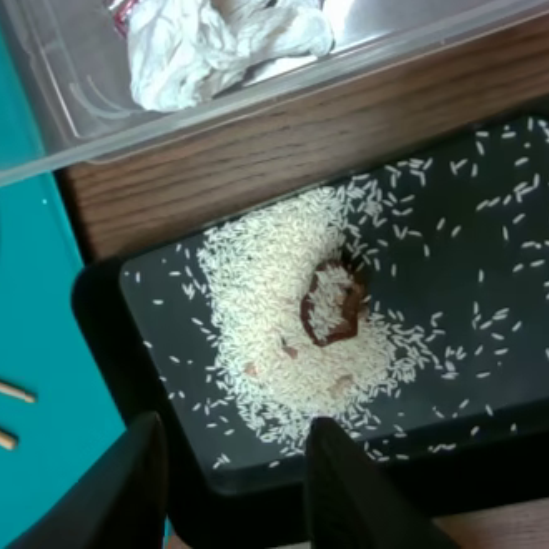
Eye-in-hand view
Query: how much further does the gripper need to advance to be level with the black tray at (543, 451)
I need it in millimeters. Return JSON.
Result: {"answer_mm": 145}
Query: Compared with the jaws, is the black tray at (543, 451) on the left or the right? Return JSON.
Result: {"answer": "right"}
